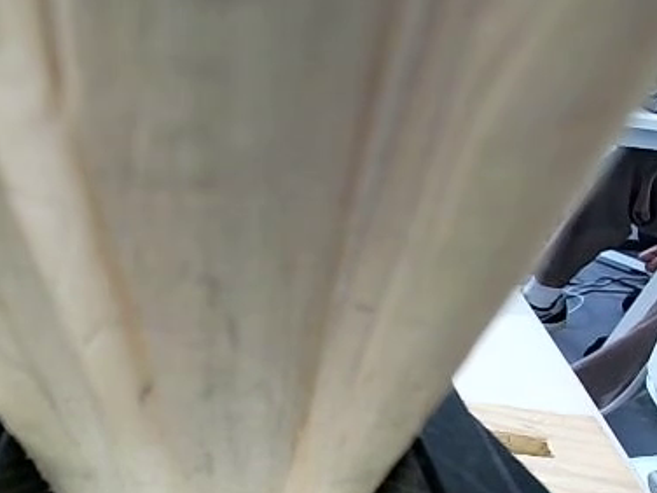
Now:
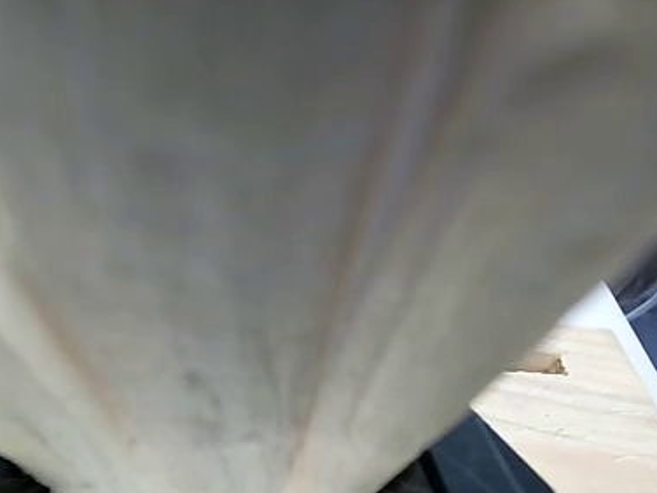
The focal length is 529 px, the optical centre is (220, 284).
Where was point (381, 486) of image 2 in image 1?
on the gripper
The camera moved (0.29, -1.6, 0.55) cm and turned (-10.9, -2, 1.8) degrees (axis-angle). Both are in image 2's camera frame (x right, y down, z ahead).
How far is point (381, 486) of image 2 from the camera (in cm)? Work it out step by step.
Match in image 1: it moves with the camera, so can't triangulate
Estimated depth ≈ 7.1 cm
